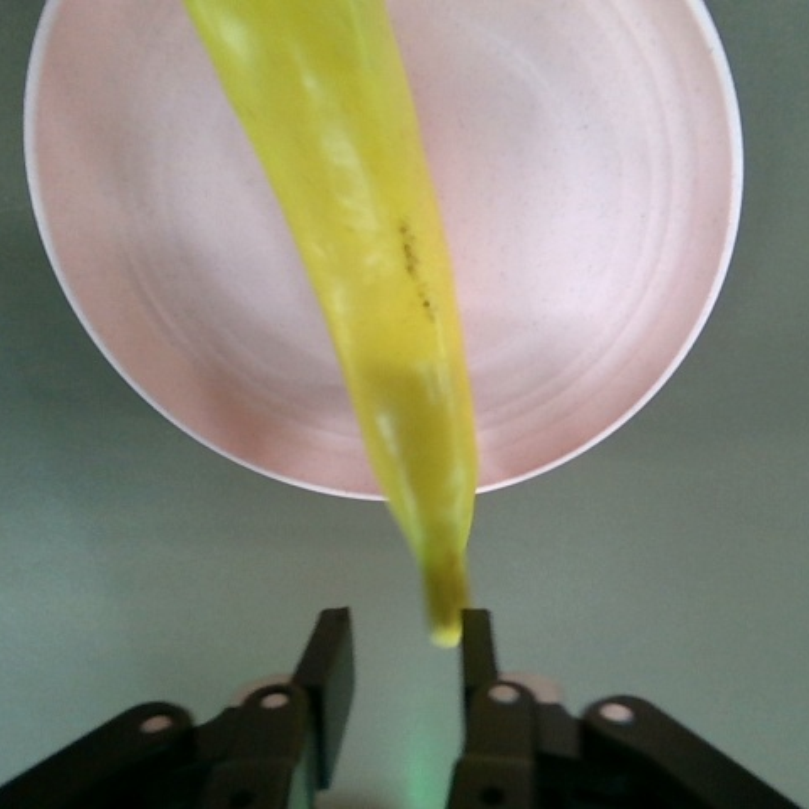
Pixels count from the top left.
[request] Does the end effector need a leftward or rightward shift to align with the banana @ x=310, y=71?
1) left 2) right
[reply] 1)
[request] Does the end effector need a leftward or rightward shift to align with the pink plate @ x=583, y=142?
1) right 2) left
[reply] 1)
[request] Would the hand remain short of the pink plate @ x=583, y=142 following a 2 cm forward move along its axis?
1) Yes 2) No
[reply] 1)
